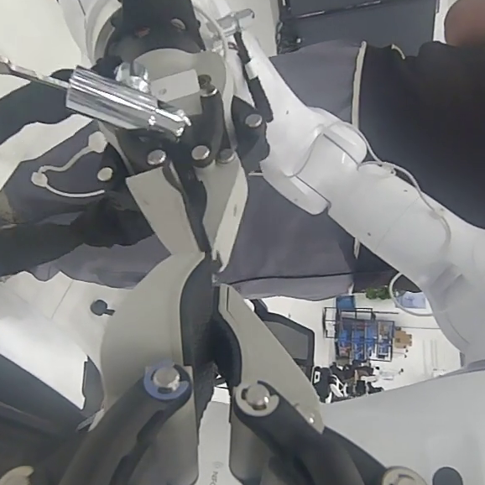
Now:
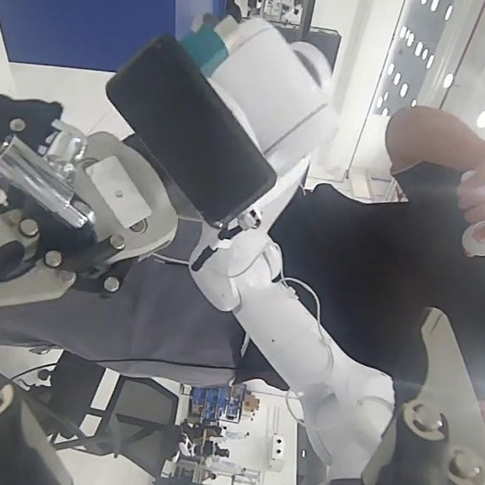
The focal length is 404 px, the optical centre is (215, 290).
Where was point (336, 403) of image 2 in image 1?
[464, 281]
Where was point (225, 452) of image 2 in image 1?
[379, 390]
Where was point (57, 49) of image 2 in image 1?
out of view
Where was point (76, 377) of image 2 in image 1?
hidden
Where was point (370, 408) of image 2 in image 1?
out of view
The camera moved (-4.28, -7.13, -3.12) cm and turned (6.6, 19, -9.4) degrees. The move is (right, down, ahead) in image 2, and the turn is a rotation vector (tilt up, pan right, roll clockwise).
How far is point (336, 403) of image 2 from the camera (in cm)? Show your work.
Match in image 1: (464, 281)
Lens distortion: too large to triangulate
Estimated depth: about 52.8 cm
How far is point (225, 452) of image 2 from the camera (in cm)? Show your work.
Match in image 1: (379, 390)
Lens distortion: small
Without the rotation = (379, 390) rotated by (-6.6, -19, 9.4) degrees = (219, 447)
Shift in x = 219 - 225 = -6 px, too small to triangulate
Estimated depth: about 602.4 cm
